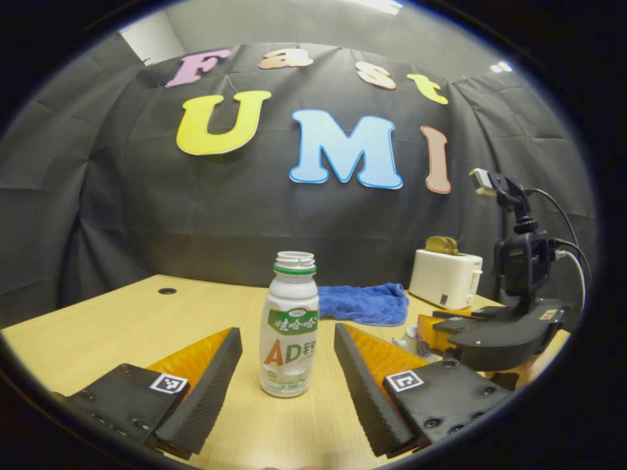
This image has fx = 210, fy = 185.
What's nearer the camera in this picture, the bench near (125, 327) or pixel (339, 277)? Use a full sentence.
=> In this photo, of the bench near (125, 327) and pixel (339, 277), the one closer to the camera is the bench near (125, 327).
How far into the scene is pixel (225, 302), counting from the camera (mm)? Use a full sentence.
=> The depth of pixel (225, 302) is 484mm.
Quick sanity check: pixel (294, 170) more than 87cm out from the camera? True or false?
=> False.
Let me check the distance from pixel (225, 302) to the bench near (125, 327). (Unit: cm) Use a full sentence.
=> The 3D distance between pixel (225, 302) and the bench near (125, 327) comes to 27.5cm.
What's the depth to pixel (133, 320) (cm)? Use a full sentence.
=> Relative to the camera, pixel (133, 320) sits at a depth of 27.7cm.
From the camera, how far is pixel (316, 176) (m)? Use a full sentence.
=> Pixel (316, 176) is at a depth of 0.626m.
